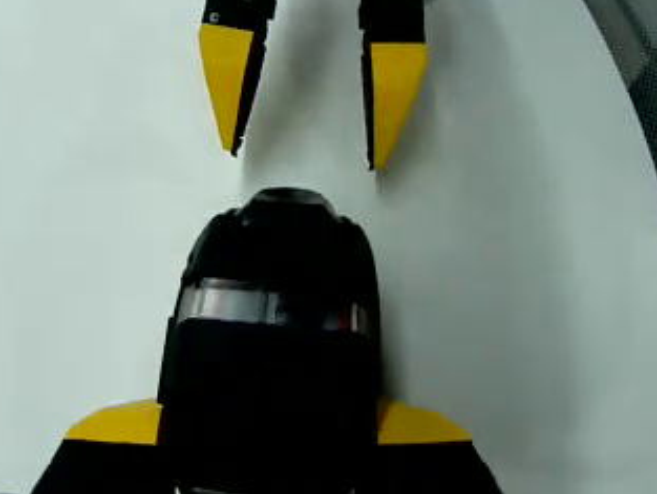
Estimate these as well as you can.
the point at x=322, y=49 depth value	8.4 inches
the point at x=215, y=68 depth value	5.9 inches
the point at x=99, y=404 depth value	5.8 inches
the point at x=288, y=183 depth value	7.3 inches
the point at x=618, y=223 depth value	7.5 inches
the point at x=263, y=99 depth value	7.9 inches
